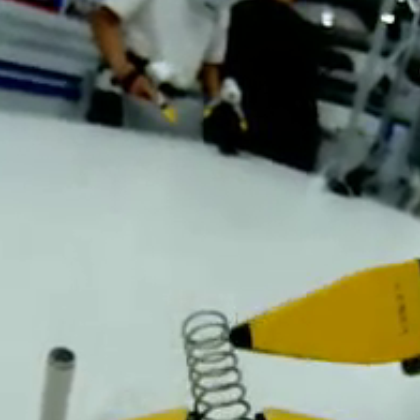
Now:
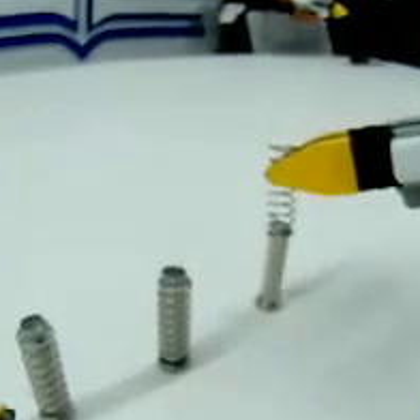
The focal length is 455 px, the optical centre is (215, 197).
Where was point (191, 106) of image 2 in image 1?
[35, 172]
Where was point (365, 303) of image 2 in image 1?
out of view
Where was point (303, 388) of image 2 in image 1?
out of view
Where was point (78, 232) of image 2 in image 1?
out of view
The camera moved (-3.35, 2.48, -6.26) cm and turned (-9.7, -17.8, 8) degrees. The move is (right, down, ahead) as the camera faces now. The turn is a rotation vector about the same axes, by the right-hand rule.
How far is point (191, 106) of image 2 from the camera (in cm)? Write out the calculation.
Match in image 1: (35, 172)
Lens distortion: too large to triangulate
Estimated depth ≈ 73.3 cm
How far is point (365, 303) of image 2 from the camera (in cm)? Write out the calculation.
Match in image 1: out of view, so can't triangulate
Estimated depth ≈ 27.9 cm
